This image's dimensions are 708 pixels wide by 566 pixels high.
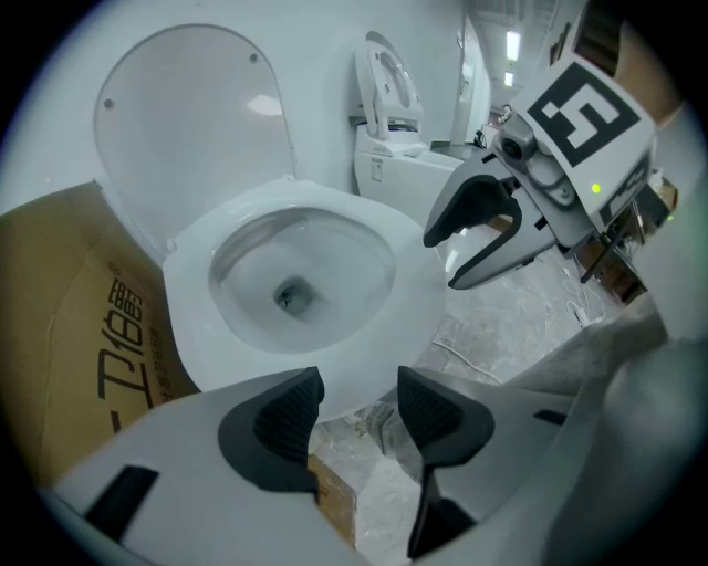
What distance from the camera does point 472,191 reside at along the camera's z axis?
0.433ft

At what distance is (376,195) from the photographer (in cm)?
73.3

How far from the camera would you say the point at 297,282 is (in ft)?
1.432

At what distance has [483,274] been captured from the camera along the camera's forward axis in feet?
0.391

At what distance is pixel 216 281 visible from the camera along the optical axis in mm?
259

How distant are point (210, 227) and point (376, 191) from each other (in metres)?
0.680

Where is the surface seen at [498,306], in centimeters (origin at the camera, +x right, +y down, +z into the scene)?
(61.3, 9.8, 60.0)

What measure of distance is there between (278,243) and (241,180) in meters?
0.164

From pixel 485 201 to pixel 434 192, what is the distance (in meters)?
0.550

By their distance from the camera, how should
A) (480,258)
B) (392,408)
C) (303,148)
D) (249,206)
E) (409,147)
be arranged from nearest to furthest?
(480,258) < (249,206) < (392,408) < (303,148) < (409,147)

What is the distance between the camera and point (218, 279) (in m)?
0.267

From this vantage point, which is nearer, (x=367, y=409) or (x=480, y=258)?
(x=480, y=258)

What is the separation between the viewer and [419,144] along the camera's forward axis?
0.700 meters

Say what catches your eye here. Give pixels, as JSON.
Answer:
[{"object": "lid", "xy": [188, 121]}]

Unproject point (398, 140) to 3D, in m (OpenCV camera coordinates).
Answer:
(0.182, -0.634, 0.594)

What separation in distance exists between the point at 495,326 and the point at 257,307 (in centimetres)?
80.7

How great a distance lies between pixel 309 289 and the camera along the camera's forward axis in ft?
1.435

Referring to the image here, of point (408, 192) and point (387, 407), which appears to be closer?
point (387, 407)
